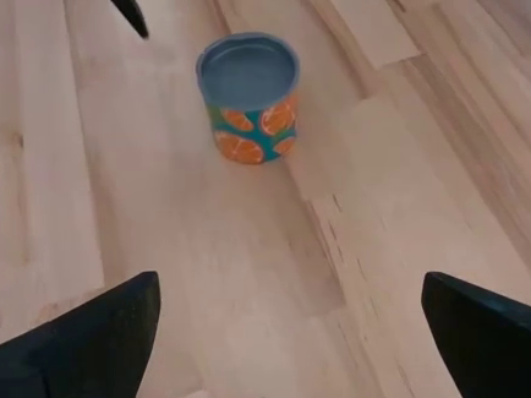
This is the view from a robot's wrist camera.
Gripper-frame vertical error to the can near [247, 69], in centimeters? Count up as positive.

5.6

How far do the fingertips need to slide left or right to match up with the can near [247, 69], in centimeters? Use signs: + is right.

-2.0

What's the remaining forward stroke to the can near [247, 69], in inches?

6.8

